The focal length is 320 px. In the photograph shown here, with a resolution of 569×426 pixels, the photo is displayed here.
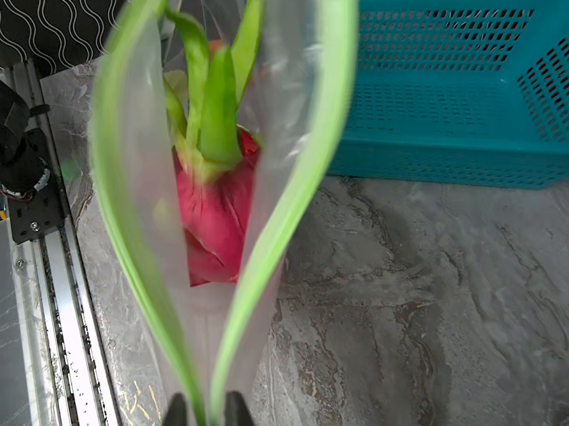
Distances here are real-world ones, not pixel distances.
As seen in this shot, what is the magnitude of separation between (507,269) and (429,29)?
0.34 m

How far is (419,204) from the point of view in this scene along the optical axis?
48.0 centimetres

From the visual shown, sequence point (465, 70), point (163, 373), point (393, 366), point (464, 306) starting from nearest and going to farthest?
point (163, 373) → point (393, 366) → point (464, 306) → point (465, 70)

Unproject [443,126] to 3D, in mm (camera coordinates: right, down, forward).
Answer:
(225, -118, 552)

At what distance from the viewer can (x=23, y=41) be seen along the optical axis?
1.771ft

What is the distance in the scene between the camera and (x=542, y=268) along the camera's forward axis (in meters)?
0.46

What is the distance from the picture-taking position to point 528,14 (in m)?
0.54

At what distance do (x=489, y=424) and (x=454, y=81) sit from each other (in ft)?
1.53

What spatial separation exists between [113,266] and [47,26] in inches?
19.91

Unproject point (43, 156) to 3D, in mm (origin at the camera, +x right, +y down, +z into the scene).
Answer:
(-374, -84, 429)

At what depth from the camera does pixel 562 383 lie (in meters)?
0.39

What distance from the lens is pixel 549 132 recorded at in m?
0.52

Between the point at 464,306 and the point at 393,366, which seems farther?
the point at 464,306

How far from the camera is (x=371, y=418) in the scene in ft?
1.12

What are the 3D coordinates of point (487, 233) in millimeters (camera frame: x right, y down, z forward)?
(245, 27, 470)

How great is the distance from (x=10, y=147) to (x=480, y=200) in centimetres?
60.9

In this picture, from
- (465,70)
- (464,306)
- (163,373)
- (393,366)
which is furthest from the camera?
(465,70)

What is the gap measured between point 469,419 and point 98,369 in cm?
38.9

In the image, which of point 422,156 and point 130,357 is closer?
point 130,357

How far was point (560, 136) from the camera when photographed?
0.51 m

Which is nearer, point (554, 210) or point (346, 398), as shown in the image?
point (346, 398)

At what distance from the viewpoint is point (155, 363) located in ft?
1.06
